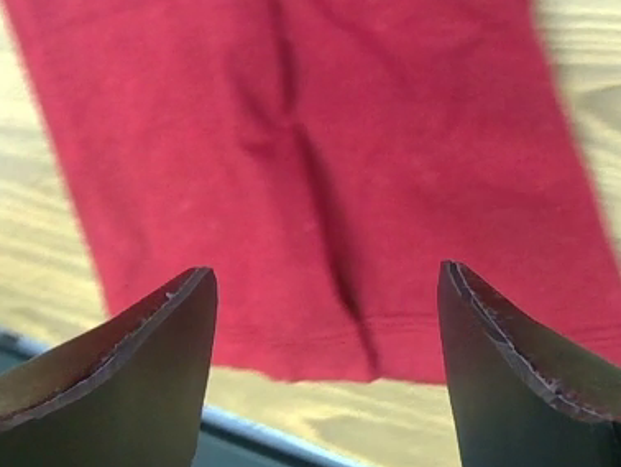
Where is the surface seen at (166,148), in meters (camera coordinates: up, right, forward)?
(0.035, -0.059, 0.268)

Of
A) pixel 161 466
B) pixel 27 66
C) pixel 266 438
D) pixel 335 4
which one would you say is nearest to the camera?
pixel 161 466

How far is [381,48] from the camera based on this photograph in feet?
0.688

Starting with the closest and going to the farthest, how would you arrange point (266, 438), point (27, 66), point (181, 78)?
point (181, 78) < point (27, 66) < point (266, 438)

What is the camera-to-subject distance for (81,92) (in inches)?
10.91

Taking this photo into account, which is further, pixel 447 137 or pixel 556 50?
pixel 447 137

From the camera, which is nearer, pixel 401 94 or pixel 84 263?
pixel 401 94

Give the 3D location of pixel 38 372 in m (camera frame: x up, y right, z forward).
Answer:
(-0.019, -0.036, 0.090)

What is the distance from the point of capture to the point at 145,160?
27.6cm

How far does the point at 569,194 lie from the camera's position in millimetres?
206

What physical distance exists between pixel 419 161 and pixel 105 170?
0.144 m

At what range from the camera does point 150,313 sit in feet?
0.378

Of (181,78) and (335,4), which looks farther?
(181,78)

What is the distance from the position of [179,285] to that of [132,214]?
0.172 meters

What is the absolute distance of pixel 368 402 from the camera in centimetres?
28.5

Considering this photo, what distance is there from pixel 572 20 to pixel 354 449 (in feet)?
0.685

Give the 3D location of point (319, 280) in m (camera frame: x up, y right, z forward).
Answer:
(-0.018, 0.004, 0.260)

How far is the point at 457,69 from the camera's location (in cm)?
20.2

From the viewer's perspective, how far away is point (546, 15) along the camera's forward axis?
18.6cm

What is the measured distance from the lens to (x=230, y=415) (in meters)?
0.330

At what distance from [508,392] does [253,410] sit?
0.816 feet

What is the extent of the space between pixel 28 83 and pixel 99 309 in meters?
0.118
